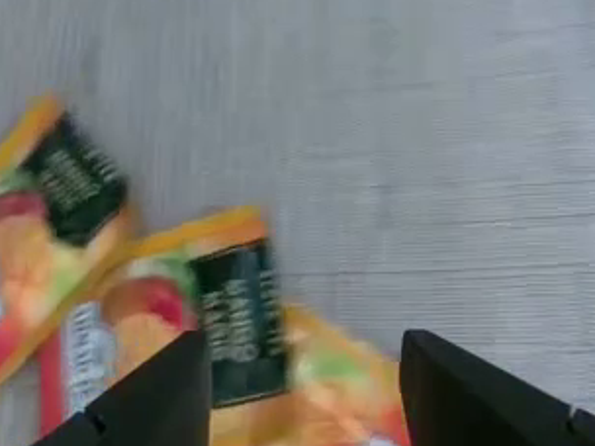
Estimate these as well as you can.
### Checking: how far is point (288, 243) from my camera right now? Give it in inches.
7.2 in

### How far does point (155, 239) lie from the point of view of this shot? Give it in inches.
7.3 in

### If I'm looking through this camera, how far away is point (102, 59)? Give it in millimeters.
220 mm

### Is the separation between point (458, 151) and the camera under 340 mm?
yes

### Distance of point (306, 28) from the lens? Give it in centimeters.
20.6 cm

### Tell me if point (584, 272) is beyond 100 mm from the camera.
yes

